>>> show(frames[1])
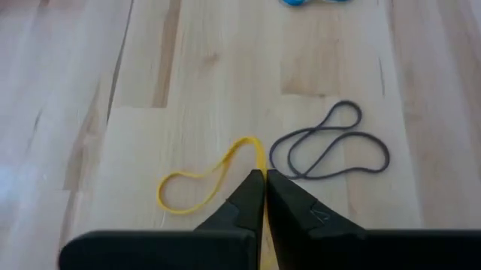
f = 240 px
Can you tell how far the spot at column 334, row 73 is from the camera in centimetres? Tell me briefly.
19.0 cm from the camera.
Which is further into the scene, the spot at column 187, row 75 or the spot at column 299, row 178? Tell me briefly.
That would be the spot at column 187, row 75.
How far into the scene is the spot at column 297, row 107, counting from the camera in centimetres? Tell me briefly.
18.2 cm, roughly.
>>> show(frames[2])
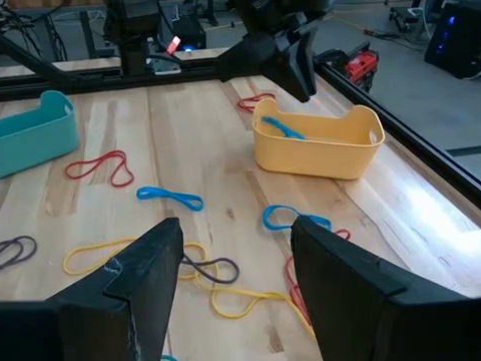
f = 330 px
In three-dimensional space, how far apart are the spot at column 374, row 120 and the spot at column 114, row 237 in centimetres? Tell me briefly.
They're about 34.3 cm apart.
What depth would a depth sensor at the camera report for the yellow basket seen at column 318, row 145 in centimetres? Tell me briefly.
About 38.1 cm.
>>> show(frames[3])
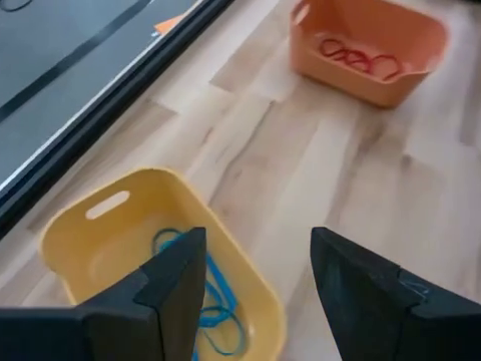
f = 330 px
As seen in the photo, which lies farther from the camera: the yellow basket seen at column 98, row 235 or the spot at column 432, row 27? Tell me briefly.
Looks like the spot at column 432, row 27.
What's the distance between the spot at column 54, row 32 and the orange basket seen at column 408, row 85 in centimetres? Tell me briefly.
194.9 cm or so.
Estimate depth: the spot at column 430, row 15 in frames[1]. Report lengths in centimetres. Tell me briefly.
The depth is 20.3 cm.
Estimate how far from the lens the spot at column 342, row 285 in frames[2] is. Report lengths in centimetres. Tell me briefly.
7.7 cm from the camera.
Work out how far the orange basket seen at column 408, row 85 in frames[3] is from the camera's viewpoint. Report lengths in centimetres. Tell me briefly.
It's about 32.3 cm away.
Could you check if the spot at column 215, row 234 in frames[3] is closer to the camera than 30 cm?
yep
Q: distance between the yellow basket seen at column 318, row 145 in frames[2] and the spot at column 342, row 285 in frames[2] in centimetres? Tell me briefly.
31.6 cm
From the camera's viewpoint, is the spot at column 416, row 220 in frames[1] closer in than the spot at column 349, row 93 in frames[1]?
yep
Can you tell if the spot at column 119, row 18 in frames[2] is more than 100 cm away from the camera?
nope
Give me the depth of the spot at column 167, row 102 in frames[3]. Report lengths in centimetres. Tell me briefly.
Approximately 34.7 cm.
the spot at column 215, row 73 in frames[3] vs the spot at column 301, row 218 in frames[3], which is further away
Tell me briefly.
Probably the spot at column 215, row 73 in frames[3].
